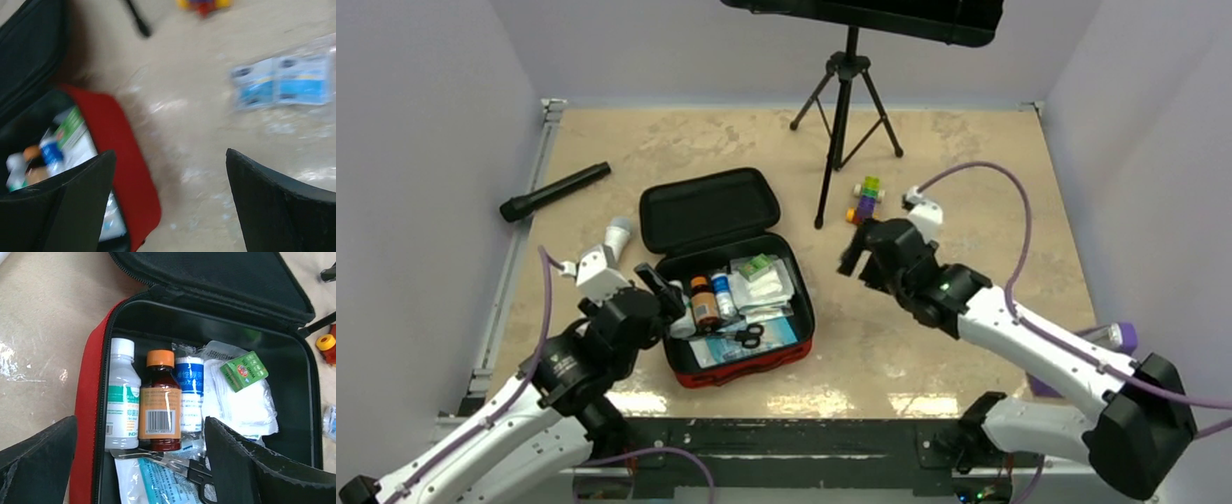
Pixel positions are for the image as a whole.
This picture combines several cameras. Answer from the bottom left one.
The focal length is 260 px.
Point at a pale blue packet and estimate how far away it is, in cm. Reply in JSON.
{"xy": [160, 490], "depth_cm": 25.7}
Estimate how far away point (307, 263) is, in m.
0.460
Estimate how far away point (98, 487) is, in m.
0.179
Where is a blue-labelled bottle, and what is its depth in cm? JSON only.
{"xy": [189, 392], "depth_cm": 27.6}
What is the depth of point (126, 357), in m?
0.242
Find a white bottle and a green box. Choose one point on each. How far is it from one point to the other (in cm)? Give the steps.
White bottle: pixel (122, 398), depth ≈ 22.6 cm
Green box: pixel (243, 370), depth ≈ 30.0 cm
Offset across the image ≈ 13.4 cm
Depth offset = 30.0 - 22.6 = 7.4 cm
Total distance = sqrt(offset across the image^2 + depth offset^2) = sqrt(13.4^2 + 7.4^2) = 15.3 cm
